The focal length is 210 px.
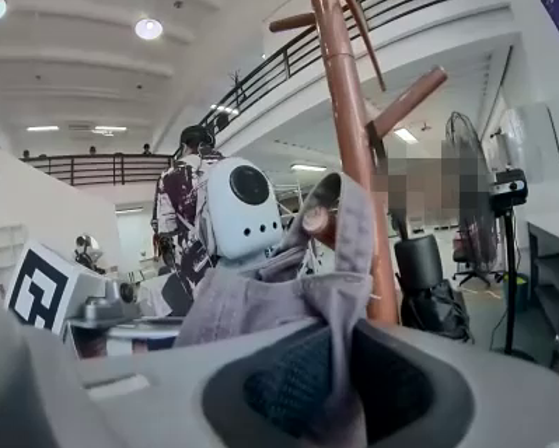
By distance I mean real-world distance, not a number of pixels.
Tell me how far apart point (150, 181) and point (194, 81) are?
8.949 feet

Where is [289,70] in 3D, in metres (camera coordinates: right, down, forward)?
(0.021, -2.137, 2.603)

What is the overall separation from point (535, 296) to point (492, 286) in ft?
3.226

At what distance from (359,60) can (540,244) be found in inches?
92.73

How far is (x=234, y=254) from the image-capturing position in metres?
0.825

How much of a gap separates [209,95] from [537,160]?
218.64 inches

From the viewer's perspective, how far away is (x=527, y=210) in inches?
35.49

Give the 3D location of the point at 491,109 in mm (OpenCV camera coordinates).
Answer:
(3428, -2002, 2102)

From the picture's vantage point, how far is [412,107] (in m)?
0.132

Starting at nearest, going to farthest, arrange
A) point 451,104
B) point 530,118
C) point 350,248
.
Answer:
point 350,248, point 530,118, point 451,104

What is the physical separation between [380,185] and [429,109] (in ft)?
12.929

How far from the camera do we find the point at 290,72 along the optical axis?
8.615 feet

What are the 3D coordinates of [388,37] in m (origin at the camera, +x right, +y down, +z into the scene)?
(0.903, -1.804, 1.399)

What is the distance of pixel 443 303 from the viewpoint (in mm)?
133

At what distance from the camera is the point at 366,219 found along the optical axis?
0.350 ft

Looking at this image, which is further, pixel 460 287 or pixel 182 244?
pixel 460 287

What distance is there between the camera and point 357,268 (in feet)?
0.338

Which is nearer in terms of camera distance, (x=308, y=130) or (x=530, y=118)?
(x=530, y=118)

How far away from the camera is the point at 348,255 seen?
0.106m

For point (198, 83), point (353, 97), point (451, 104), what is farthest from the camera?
point (198, 83)

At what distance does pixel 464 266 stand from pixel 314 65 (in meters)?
3.523

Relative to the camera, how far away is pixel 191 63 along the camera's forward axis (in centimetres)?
413.4

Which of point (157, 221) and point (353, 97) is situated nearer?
point (353, 97)
